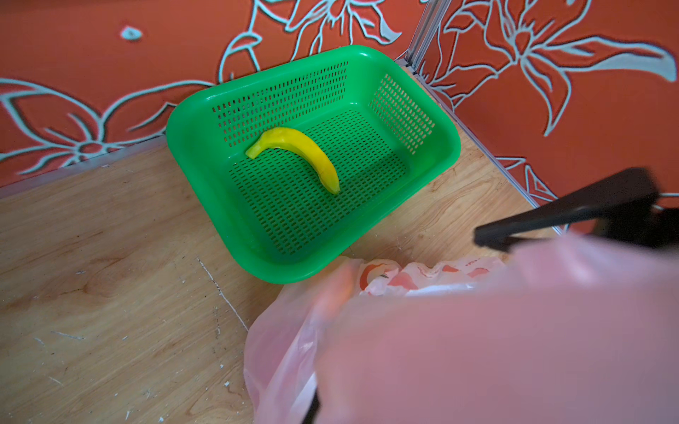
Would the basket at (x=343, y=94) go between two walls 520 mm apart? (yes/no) Yes
